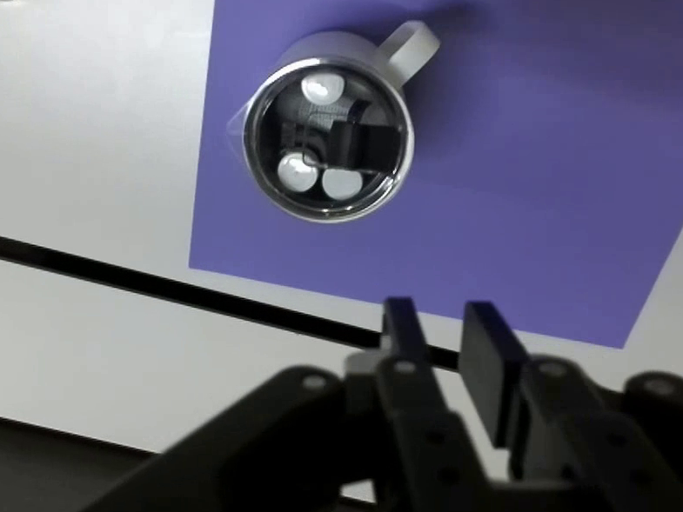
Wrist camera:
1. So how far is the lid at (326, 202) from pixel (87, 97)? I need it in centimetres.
18.6 centimetres
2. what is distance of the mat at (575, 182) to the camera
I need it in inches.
16.7 inches
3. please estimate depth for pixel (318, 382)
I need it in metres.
0.119 metres
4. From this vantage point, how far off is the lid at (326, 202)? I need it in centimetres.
34.2 centimetres
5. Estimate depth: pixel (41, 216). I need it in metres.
0.449 metres
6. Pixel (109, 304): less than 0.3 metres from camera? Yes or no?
no
